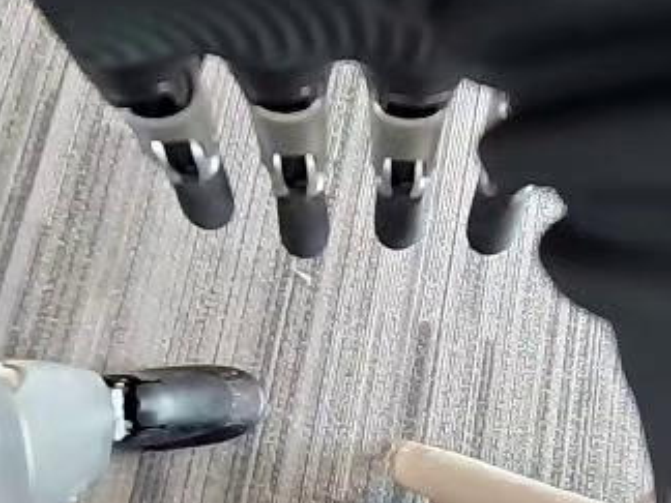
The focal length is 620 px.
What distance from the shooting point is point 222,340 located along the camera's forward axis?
0.54 meters

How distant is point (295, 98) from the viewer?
0.14 metres

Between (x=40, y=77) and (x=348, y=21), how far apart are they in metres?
0.57

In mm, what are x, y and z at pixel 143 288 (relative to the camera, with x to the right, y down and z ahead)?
(-162, 33, 539)

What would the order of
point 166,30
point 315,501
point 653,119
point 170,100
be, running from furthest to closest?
point 315,501
point 170,100
point 166,30
point 653,119

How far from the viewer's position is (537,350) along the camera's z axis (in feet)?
1.97

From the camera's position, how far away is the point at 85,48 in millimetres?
92

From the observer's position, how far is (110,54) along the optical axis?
0.09 meters

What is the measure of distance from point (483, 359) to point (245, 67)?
0.53 metres

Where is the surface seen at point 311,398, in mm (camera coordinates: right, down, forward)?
(-22, 132, 544)

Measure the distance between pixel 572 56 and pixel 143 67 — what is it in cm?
7.5

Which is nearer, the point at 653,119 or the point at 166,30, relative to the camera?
the point at 653,119

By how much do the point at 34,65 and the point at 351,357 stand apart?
0.37 meters

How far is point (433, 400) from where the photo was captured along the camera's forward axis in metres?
0.57

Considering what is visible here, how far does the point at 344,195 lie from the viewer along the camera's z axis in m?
0.60

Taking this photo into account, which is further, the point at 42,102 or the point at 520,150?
the point at 42,102

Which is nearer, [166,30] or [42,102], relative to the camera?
[166,30]

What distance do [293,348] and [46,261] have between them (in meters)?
0.21

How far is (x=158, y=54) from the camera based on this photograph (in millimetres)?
92

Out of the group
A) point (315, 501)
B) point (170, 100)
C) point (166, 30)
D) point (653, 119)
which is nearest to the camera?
point (653, 119)

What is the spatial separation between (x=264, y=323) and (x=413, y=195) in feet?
1.31

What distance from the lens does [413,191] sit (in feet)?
0.56

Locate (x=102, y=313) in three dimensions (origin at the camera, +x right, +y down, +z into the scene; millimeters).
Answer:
(-193, 53, 525)
